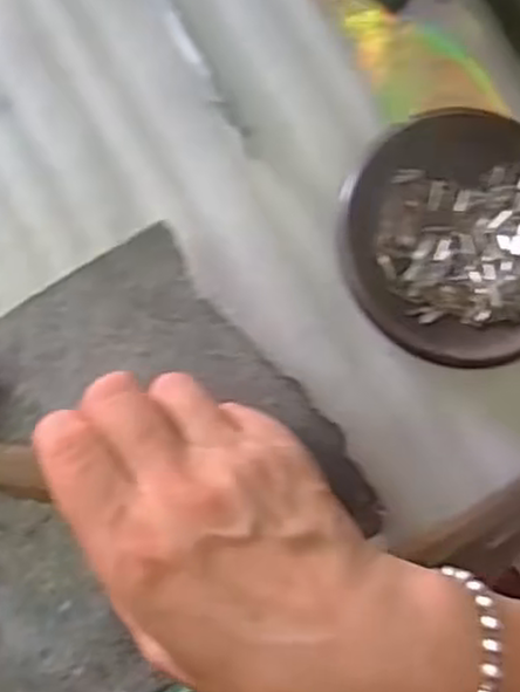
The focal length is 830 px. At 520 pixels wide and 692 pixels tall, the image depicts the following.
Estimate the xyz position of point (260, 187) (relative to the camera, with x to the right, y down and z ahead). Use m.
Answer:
(0.000, -0.072, 0.378)

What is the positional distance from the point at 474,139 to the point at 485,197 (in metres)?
0.027

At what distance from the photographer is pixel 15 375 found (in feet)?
1.005

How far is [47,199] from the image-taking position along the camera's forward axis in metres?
0.367

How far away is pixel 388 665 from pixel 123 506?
0.090m

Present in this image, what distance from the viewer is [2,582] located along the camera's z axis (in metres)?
0.305

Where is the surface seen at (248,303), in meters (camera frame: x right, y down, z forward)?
(-0.006, -0.020, 0.377)

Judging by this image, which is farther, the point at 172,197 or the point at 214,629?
the point at 172,197

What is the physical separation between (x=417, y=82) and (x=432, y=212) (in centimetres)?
6.1

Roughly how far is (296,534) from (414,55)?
24.2 cm

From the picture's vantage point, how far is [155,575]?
0.808 feet

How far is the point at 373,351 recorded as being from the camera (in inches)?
14.95

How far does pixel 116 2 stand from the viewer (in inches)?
14.71

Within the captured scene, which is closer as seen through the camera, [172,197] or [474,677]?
[474,677]

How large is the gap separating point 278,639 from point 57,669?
0.105 metres

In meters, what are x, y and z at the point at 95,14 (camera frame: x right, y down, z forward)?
(-0.076, -0.153, 0.373)

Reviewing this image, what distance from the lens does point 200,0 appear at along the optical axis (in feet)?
1.241

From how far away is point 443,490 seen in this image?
15.18 inches

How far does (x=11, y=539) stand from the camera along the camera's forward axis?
1.004 feet

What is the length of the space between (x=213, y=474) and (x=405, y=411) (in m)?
0.148
